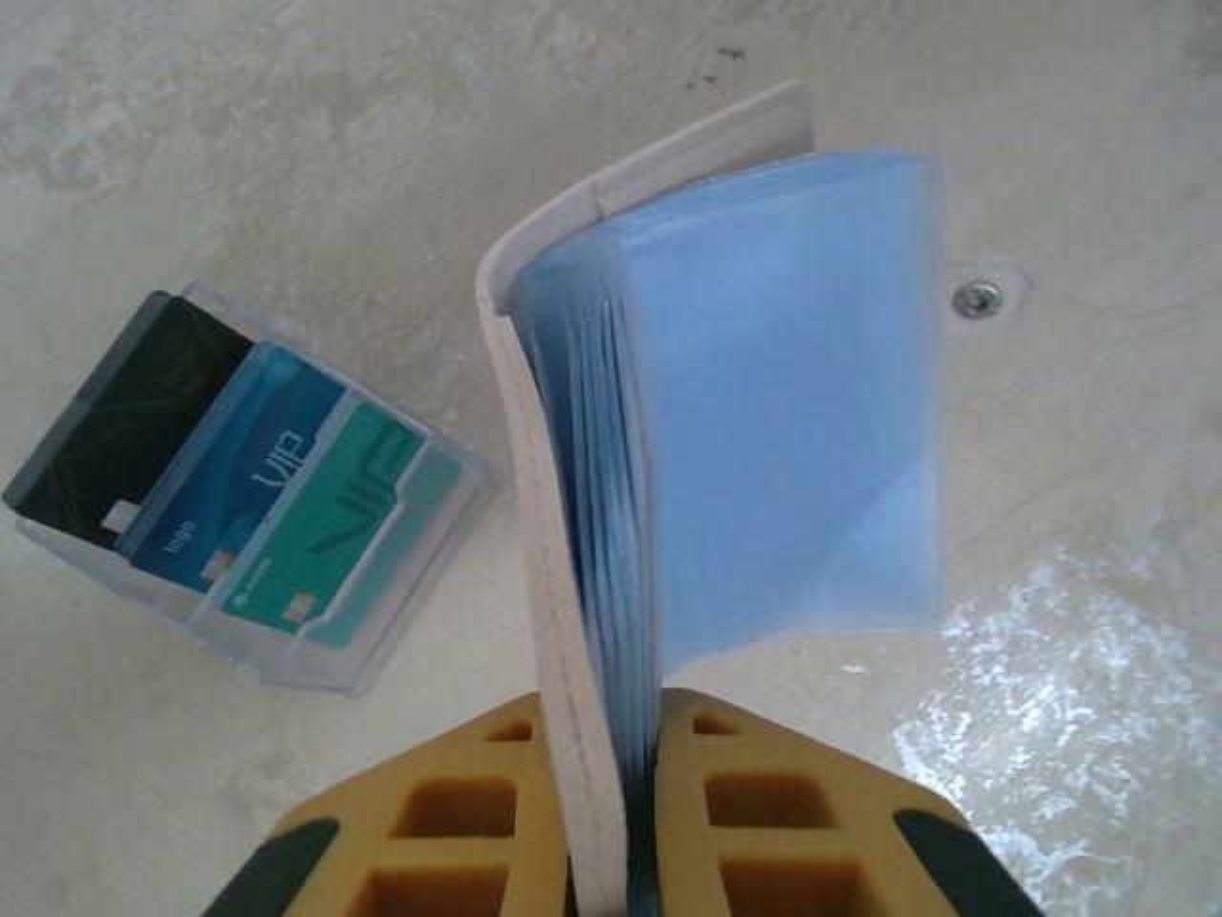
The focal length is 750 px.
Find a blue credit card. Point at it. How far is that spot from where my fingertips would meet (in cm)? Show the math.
Where the fingertips would meet: at (609, 725), depth ≈ 9.4 cm
Blue credit card: at (252, 440), depth ≈ 25.8 cm
Forward = object depth - fingertip depth = 25.8 - 9.4 = 16.4 cm
Right of the fingertips ≈ -12.3 cm
Down from the fingertips ≈ -3.9 cm
Total distance = √(forward² + right² + down²) = √(16.4² + (-12.3)² + (-3.9)²) = 20.9 cm
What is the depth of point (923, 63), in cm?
32.6
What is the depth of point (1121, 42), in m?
0.321
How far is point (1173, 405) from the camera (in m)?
0.292
